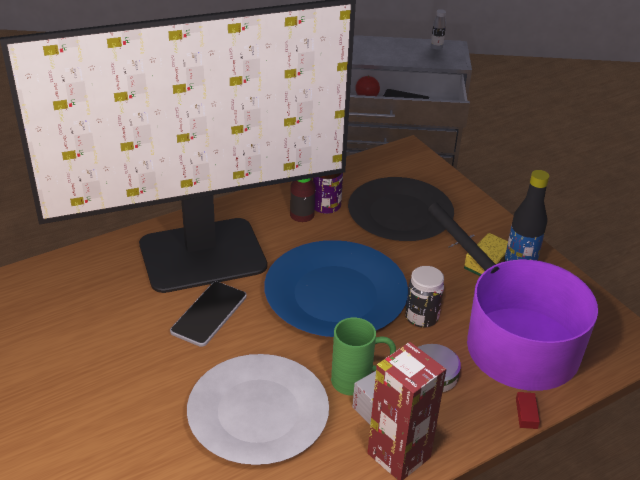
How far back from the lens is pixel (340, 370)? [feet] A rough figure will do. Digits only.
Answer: 5
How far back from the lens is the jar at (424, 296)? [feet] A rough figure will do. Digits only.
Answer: 5
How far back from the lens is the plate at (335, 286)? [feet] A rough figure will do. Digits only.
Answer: 5
